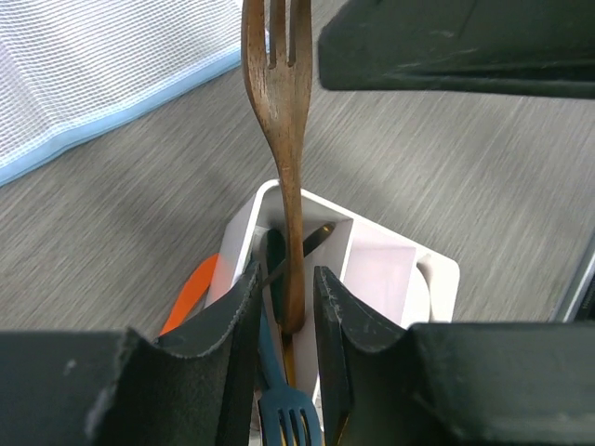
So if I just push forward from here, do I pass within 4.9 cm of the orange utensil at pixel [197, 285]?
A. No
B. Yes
A. No
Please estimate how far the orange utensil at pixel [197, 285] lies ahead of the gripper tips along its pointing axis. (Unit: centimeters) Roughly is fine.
5 cm.
